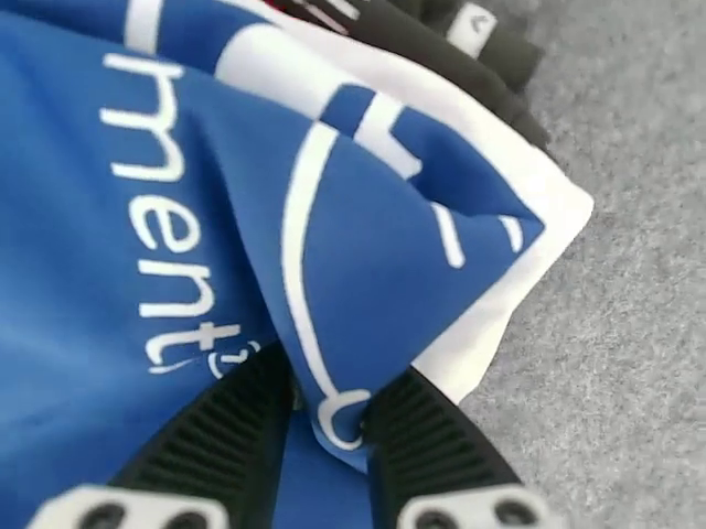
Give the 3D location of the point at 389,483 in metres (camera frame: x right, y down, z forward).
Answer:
(0.005, 0.038, 0.086)

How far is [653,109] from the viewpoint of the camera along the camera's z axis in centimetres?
16.4

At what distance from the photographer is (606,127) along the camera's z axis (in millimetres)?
166

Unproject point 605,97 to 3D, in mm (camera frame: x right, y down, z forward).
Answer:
(79, -55, 163)

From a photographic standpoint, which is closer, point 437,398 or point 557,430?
point 437,398

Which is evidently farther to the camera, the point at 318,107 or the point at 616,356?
the point at 616,356

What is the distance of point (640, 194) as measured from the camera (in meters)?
0.172

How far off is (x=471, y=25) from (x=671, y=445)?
0.179 metres

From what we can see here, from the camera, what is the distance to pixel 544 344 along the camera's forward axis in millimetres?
191

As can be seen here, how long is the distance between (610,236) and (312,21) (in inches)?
4.85

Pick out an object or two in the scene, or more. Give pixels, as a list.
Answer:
- white shirt (531,277)
- blue shirt (166,219)

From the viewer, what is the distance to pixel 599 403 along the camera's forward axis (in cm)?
19.8

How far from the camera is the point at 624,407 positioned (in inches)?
7.77

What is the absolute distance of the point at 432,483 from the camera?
0.276ft

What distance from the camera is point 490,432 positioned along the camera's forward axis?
0.206 metres

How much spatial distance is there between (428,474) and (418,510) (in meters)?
0.015

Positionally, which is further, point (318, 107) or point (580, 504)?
point (580, 504)
